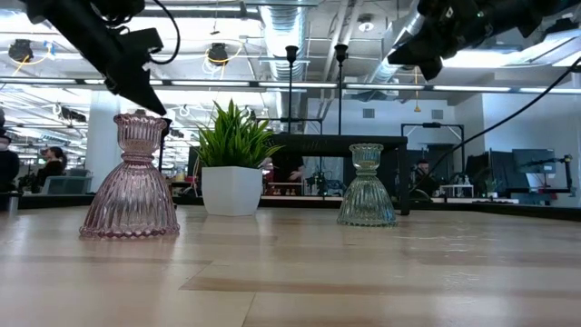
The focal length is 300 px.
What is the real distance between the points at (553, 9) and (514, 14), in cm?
6.8
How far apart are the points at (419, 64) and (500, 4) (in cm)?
12.8
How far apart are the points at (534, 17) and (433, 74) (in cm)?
14.9
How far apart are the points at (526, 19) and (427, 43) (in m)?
0.144
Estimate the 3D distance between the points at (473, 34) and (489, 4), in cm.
4.6
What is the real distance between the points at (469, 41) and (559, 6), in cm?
13.5
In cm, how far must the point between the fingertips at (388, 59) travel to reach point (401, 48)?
2.5
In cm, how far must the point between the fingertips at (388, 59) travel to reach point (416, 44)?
4.5
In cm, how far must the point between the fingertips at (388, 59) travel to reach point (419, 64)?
5.3
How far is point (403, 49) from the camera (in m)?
0.466
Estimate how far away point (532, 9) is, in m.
0.430
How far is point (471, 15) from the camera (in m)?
0.373
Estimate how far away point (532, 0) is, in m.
0.445
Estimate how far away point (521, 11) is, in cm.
43.1
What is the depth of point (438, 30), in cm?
43.6
